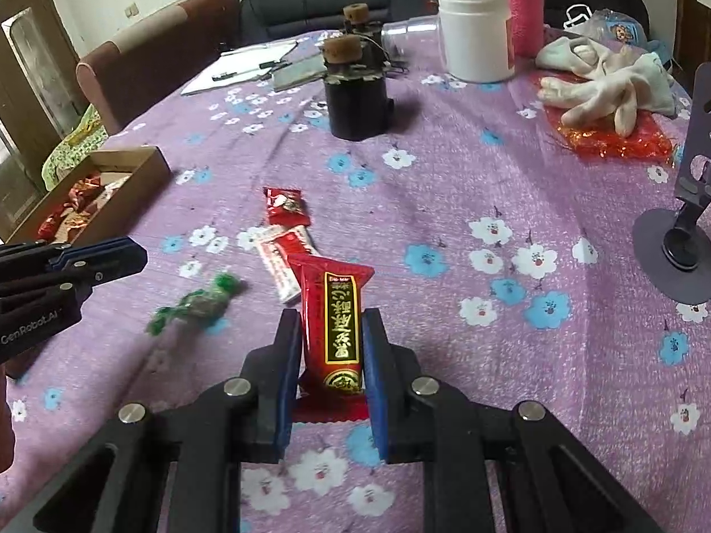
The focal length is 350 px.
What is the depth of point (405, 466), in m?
0.128
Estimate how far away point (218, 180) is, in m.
0.333
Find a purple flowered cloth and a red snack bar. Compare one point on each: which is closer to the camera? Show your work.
Purple flowered cloth: at (496, 240), depth: about 20.2 cm
Red snack bar: at (287, 210), depth: about 25.2 cm
Depths: 20.2 < 25.2
Closer: purple flowered cloth
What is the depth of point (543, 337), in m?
0.150
